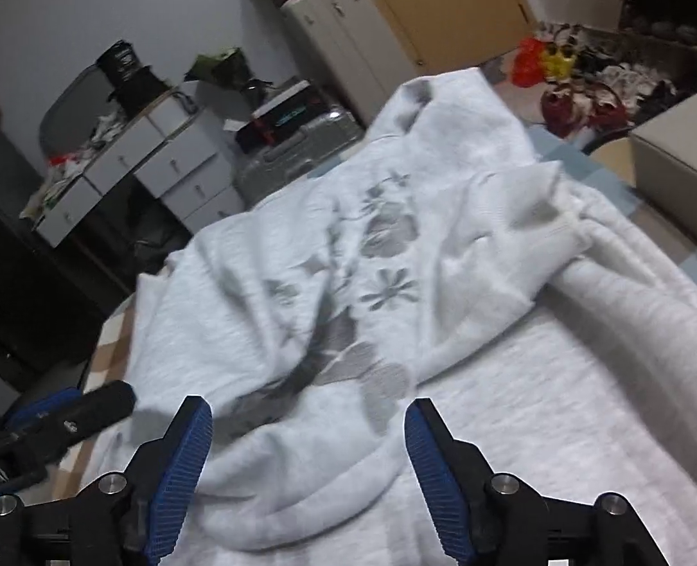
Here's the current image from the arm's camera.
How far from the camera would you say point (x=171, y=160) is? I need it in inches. ~55.3 inches.
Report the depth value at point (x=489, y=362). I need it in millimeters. ~220 millimeters.
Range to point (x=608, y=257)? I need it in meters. ~0.212 meters.
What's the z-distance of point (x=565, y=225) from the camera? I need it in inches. ~8.4 inches.
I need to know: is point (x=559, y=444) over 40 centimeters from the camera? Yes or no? No.
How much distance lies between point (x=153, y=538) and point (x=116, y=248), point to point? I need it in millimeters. ~2122 millimeters.
